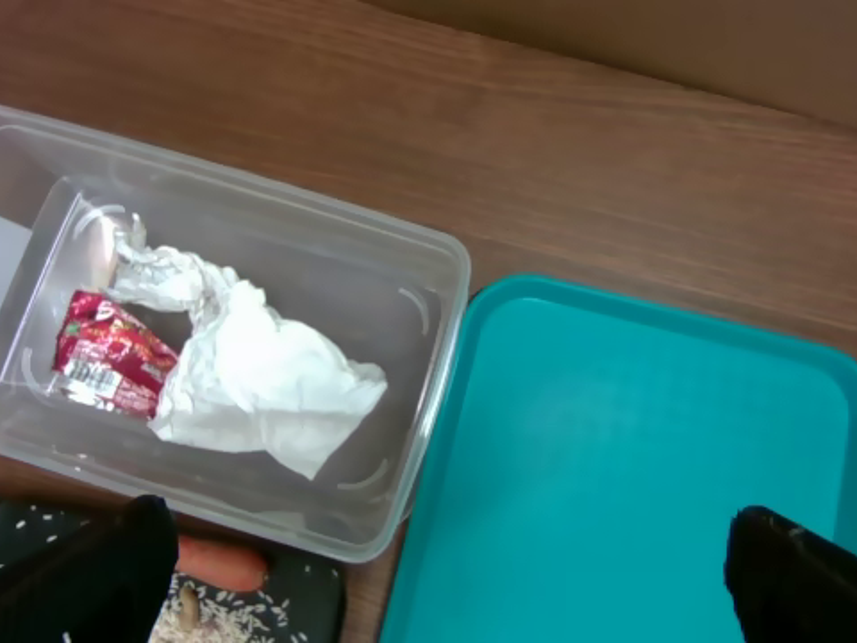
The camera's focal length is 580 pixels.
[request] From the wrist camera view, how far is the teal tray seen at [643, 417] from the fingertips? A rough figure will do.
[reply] about 35 cm
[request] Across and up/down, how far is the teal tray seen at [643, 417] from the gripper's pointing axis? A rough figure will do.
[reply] right: 14 cm, then down: 17 cm
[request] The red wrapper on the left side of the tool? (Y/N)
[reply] Y
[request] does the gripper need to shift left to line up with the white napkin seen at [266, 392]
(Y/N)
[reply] Y
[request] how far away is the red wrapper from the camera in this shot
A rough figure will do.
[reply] about 38 cm
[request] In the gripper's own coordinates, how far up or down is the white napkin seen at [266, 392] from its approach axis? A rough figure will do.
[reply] down: 13 cm
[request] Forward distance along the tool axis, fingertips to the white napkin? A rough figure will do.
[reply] about 25 cm
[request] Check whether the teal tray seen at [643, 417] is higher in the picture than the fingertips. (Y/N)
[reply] Y
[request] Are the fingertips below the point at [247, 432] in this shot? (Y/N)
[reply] Y
